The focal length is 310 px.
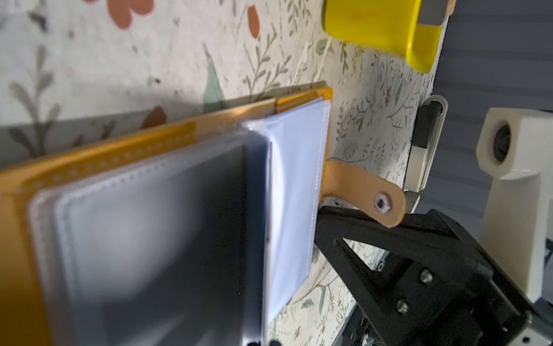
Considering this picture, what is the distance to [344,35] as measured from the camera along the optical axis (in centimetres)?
14.4

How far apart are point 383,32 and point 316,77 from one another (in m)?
0.037

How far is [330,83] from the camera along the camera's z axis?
6.82 inches

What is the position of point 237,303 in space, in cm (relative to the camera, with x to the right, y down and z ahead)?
(-1.5, 4.7, 12.0)

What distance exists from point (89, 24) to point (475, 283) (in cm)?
18.6

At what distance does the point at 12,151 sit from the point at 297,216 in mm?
117

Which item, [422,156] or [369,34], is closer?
[369,34]

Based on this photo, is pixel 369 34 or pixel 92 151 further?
pixel 369 34

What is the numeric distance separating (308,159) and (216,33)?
73 mm

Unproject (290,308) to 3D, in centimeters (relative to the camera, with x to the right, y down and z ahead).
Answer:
(0.9, 8.0, 19.9)

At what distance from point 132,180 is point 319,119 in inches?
3.87

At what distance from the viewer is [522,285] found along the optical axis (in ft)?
0.523

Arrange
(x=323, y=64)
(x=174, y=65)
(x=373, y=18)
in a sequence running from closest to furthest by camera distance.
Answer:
(x=174, y=65)
(x=373, y=18)
(x=323, y=64)

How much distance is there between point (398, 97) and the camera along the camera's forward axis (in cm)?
34.6

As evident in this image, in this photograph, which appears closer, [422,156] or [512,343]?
[512,343]

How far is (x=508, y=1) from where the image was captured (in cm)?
57.9

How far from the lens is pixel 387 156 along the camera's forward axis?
372mm

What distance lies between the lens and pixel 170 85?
7.9 centimetres

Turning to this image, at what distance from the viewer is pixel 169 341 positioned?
89mm

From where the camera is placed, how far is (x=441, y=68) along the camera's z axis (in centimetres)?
64.4

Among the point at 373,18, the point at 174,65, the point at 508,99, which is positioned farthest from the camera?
the point at 508,99

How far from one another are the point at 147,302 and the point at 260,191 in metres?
0.051

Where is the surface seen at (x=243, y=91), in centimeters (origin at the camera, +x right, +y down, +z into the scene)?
(-1.1, -2.6, 10.7)
